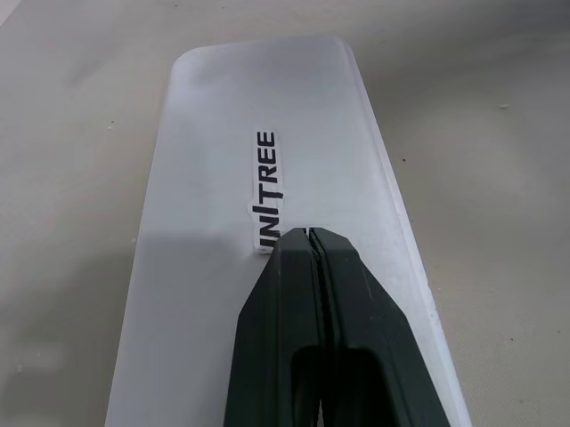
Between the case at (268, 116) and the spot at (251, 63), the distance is 0.034 meters.
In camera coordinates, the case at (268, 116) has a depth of 0.128 meters.
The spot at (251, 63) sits 0.146 meters from the camera.
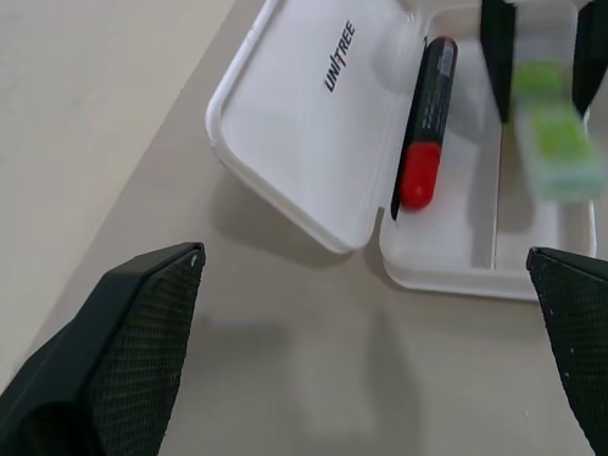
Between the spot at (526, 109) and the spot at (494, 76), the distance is 0.023 meters.
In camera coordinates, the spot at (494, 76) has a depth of 0.227 meters.
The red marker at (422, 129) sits 0.238 meters from the camera.
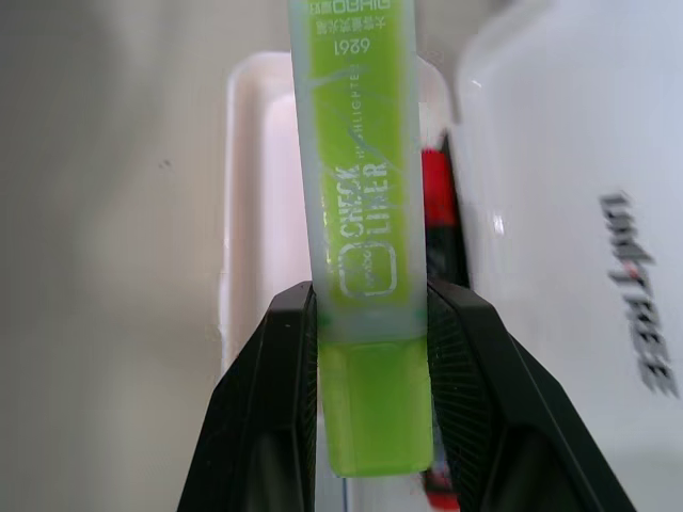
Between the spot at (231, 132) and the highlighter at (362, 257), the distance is 0.110 meters.
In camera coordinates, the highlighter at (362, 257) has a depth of 0.088 meters.
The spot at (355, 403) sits 0.096 meters from the camera.
